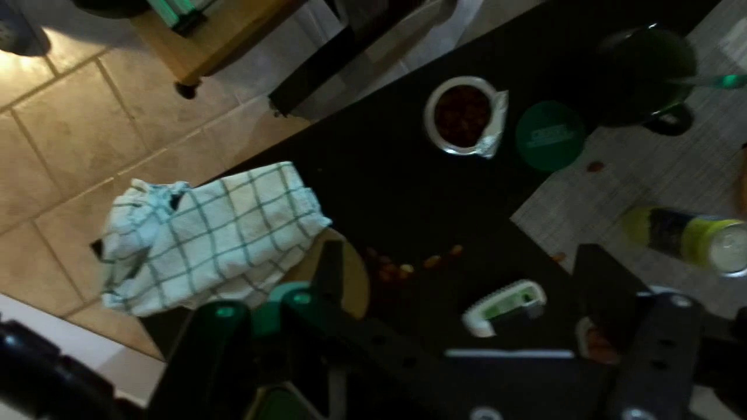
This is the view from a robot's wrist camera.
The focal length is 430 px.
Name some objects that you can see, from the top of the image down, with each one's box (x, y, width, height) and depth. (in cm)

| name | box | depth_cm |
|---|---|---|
| gray placemat | [511, 0, 236, 316] | 53.6 |
| dark glass mug | [586, 25, 111, 111] | 44.6 |
| foil-lidded plastic cup | [424, 76, 84, 83] | 47.2 |
| green round lid | [516, 101, 71, 71] | 52.9 |
| checkered cloth | [102, 162, 229, 154] | 53.1 |
| yellow can | [623, 206, 124, 71] | 40.7 |
| white and green utility knife | [462, 279, 85, 58] | 54.0 |

